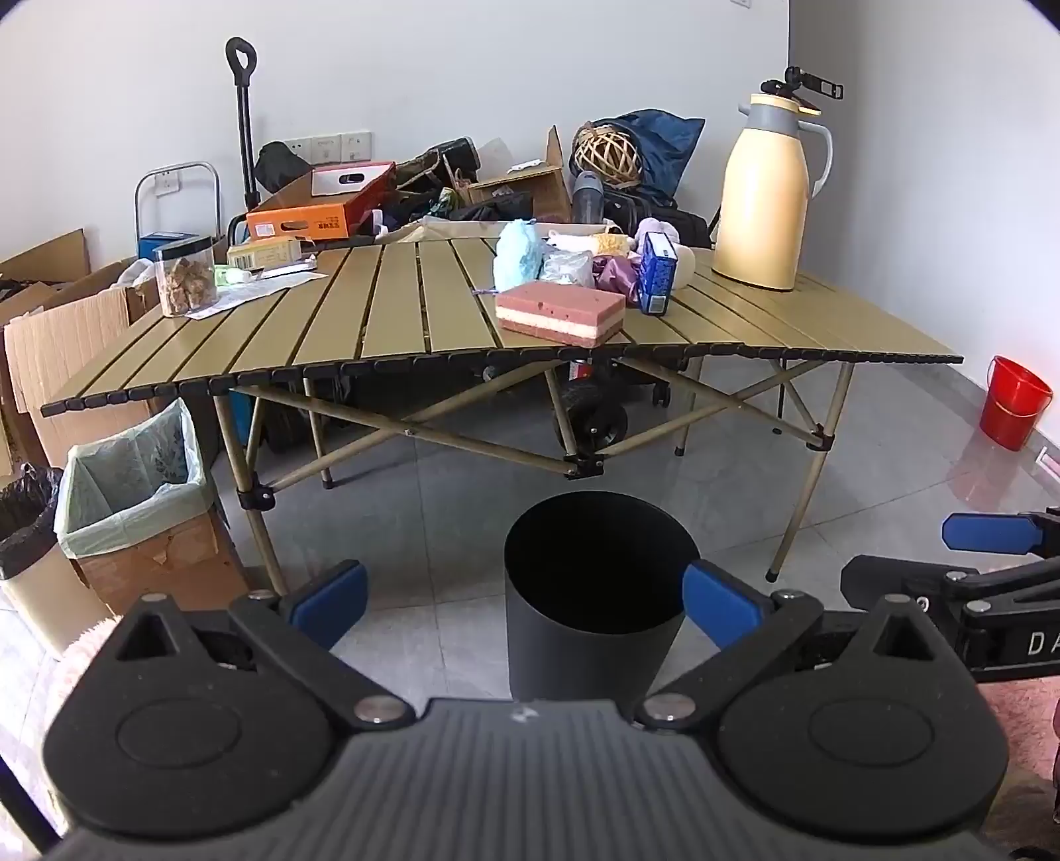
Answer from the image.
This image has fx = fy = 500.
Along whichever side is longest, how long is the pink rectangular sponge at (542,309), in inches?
About 4.6 in.
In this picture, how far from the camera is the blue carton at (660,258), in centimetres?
Roughly 45.2 cm from the viewpoint.
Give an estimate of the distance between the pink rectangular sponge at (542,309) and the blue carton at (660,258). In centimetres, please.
roughly 13.9 cm
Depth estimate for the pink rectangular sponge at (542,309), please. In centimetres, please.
Approximately 41.9 cm.
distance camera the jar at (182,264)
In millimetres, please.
489 mm, roughly.
